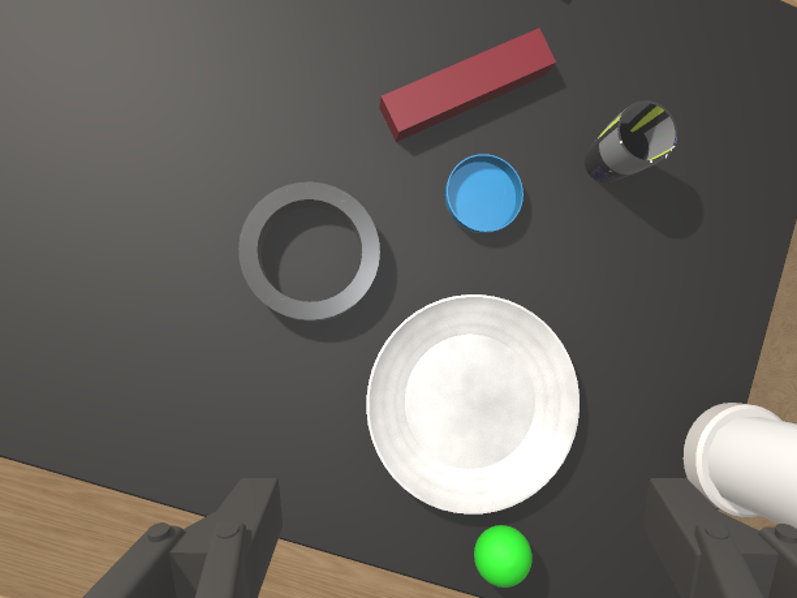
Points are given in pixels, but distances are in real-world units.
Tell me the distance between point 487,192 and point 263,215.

Roughly 0.176 metres.

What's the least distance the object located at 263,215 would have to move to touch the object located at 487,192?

Roughly 0.061 metres.

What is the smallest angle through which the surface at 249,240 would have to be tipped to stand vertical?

Roughly 90 deg.

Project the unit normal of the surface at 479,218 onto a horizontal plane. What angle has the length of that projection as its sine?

Roughly 0 deg.

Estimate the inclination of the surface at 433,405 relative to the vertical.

Roughly 90 deg.

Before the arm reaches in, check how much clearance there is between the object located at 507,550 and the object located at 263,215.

Roughly 0.196 metres.

